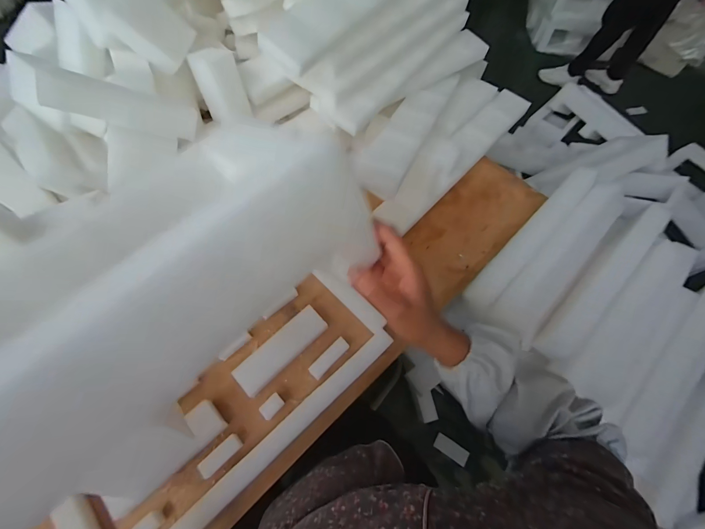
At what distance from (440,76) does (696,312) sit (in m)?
0.786

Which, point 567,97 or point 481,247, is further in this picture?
point 567,97

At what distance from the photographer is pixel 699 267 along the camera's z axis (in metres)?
1.192

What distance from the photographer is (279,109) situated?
2.001 feet

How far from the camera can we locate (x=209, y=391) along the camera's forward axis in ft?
1.658

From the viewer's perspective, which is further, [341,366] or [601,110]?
[601,110]

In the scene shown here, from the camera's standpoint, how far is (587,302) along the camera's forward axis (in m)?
0.647

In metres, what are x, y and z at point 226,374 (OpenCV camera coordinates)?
(-0.214, 0.187, 0.519)

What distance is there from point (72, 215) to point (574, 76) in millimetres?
2409

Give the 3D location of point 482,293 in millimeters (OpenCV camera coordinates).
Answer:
(266, 59, 622)

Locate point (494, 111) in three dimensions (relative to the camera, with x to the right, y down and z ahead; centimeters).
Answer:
(35.2, -38.0, 75.7)

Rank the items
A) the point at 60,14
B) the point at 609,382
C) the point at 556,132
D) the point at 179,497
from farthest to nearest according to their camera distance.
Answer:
the point at 556,132 → the point at 609,382 → the point at 60,14 → the point at 179,497

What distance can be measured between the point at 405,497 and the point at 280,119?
638 millimetres

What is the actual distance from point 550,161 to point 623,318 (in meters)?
1.072

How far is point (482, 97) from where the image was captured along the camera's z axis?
0.771m

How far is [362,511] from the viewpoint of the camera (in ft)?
0.790

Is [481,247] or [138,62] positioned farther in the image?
[481,247]

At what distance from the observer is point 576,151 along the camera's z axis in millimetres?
1433

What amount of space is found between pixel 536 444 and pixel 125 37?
2.580ft

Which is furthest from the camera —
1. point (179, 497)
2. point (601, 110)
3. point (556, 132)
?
point (556, 132)

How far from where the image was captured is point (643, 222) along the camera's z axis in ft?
2.308

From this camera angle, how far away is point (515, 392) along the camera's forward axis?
0.308m

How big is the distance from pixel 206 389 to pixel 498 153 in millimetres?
1606
